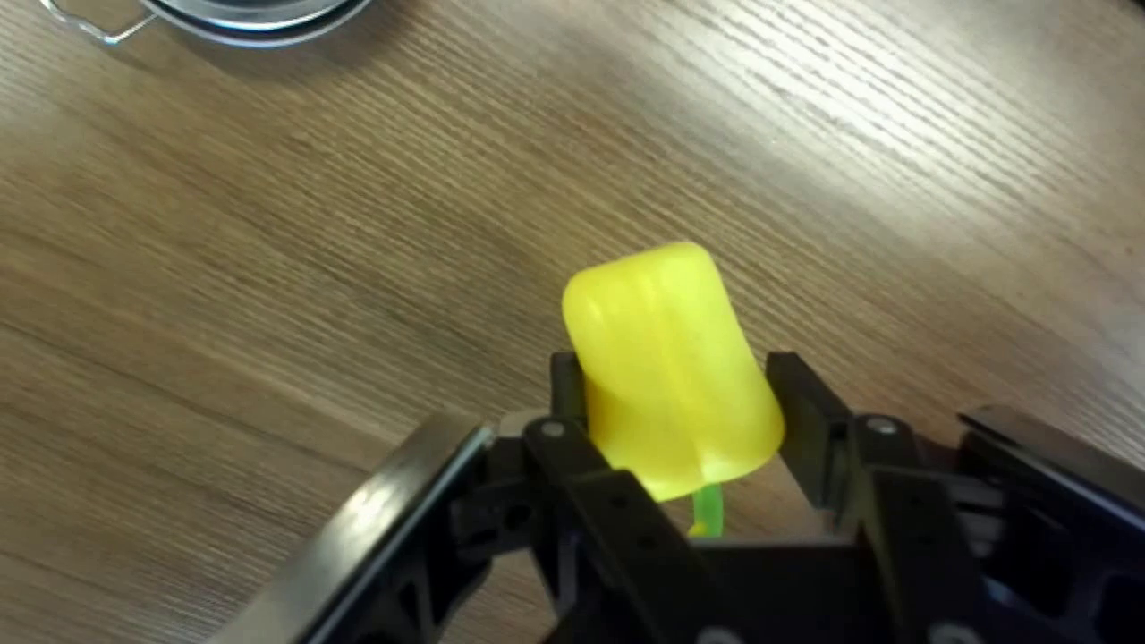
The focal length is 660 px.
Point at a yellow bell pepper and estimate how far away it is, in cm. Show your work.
Location: (661, 349)
Endpoints: (626, 256), (708, 485)
Size in pixels = sqrt((708 - 626)**2 + (485 - 256)**2) = 243 px
Actual size ~ 5.8 cm
Depth = focal length * actual size / size in pixels = 660 * 5.8 / 243 = 15.8 cm
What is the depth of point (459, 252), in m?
0.24
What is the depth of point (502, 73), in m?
0.23
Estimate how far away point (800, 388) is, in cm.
14.7
